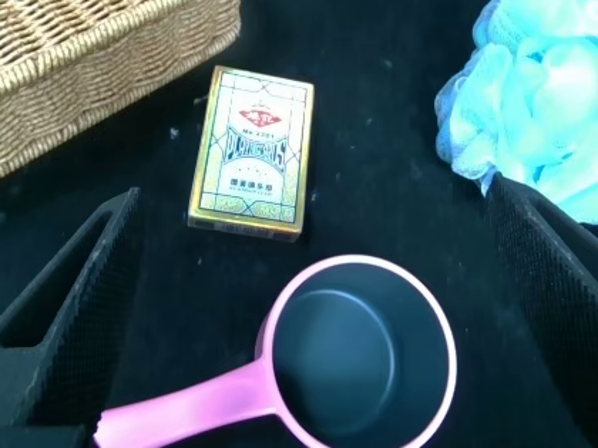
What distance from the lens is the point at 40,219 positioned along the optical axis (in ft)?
0.765

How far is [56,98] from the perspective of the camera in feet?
0.717

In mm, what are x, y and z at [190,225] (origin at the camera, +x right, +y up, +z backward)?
(-60, -1, -249)

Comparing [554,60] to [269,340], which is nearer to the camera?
[269,340]

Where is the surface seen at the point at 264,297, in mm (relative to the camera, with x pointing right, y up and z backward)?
(-19, -40, -248)

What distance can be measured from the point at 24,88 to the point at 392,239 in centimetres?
20.7

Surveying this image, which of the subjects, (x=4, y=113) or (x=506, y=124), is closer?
(x=4, y=113)

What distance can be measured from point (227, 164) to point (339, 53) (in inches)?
4.94

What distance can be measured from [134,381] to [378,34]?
0.892 ft

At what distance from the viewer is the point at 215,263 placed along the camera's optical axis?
0.248 metres

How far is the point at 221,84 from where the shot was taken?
10.29 inches

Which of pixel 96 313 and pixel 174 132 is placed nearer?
pixel 96 313

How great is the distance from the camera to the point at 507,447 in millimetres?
254

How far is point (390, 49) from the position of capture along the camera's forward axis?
0.324 metres

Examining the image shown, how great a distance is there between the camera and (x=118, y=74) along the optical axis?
23.6cm

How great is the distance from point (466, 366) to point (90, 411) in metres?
0.230

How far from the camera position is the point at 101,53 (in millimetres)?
214

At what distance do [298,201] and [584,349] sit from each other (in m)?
0.176

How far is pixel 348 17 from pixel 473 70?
0.109 metres

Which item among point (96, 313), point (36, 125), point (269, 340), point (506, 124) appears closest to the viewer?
point (96, 313)

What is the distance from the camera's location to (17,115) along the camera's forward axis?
8.20 inches

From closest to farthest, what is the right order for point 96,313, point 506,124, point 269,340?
point 96,313 < point 269,340 < point 506,124

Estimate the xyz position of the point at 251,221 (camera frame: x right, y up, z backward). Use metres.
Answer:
(-0.025, 0.002, -0.240)
